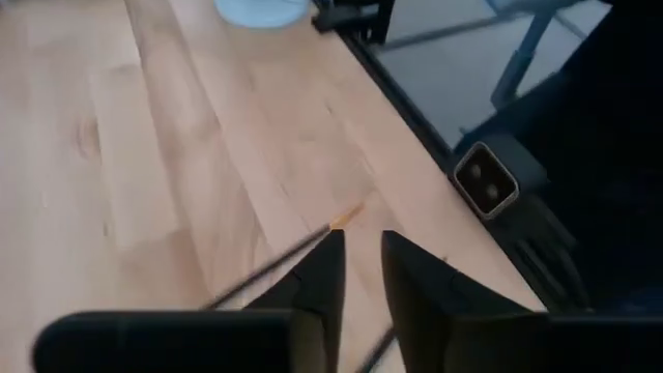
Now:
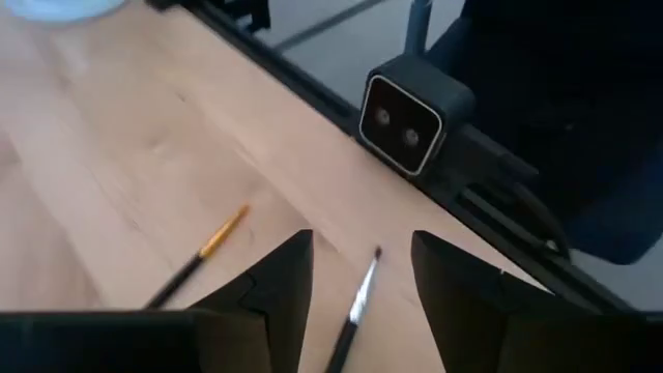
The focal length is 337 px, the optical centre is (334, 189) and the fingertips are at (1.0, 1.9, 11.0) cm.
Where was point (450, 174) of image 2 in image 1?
[511, 224]
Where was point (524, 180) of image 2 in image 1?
[568, 248]
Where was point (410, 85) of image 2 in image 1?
[502, 156]
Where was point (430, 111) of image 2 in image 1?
[511, 178]
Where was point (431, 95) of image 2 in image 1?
[515, 167]
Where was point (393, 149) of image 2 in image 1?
[476, 195]
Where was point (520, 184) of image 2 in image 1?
[564, 250]
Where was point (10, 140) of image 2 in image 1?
[215, 111]
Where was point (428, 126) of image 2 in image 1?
[506, 188]
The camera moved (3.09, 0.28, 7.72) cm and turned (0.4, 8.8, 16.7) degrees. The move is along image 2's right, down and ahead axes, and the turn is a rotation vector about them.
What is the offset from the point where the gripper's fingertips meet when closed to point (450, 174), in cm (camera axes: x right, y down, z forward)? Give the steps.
In image 1: (511, 224)
Lens distortion: small
Corrected for the turn = (511, 224) rotated by (-0.4, -8.8, -16.7) degrees = (453, 182)
Disparity in y = 182 − 174 = 8 px, too small to triangulate
Depth by eye ≈ 17.6 cm
Right of the camera = (x − centre x) × depth / focal length = (450 − 334) × 17.6 / 337 = 6.1 cm
Down from the camera = (y − centre y) × depth / focal length = (174 − 189) × 17.6 / 337 = -0.8 cm
From the fingertips = (right, down, depth) − fingertips = (6.1, -0.8, 17.6) − (1.0, 1.9, 11.0) = (5.1, -2.7, 6.6) cm
Would closing now pinch that exact spot? no
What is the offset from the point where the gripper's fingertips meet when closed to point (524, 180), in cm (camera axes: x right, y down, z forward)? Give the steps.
In image 1: (568, 248)
Lens distortion: small, but there's too little parallax to triangulate reliably
Depth by eye ≈ 15.0 cm
Right of the camera = (x − centre x) × depth / focal length = (524 − 334) × 15.0 / 337 = 8.5 cm
Down from the camera = (y − centre y) × depth / focal length = (180 − 189) × 15.0 / 337 = -0.4 cm
From the fingertips = (right, down, depth) − fingertips = (8.5, -0.4, 15.0) − (1.0, 1.9, 11.0) = (7.5, -2.3, 4.0) cm
Would closing now pinch that exact spot? no
